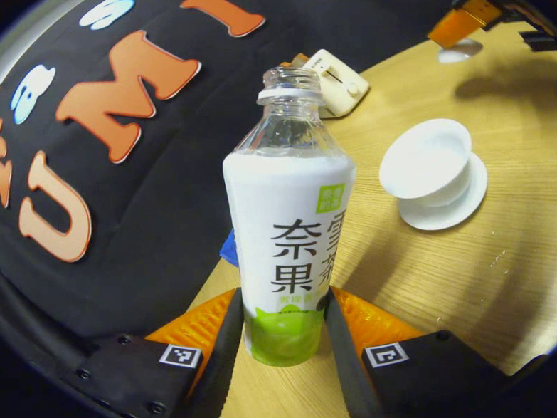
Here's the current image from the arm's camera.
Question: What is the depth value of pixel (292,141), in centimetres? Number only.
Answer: 9

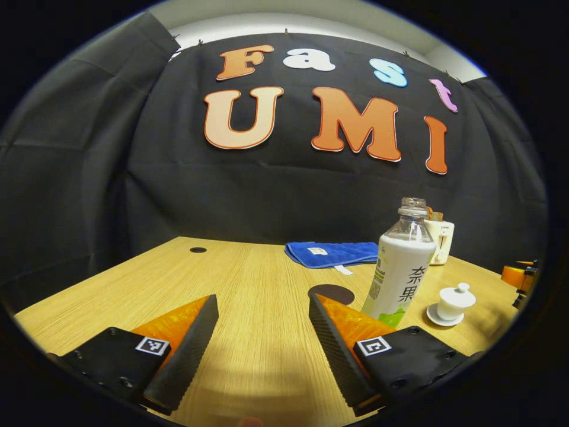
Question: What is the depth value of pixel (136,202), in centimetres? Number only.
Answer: 59

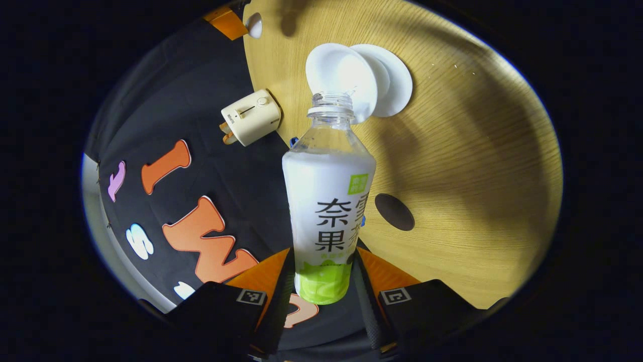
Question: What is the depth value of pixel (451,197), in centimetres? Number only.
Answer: 16

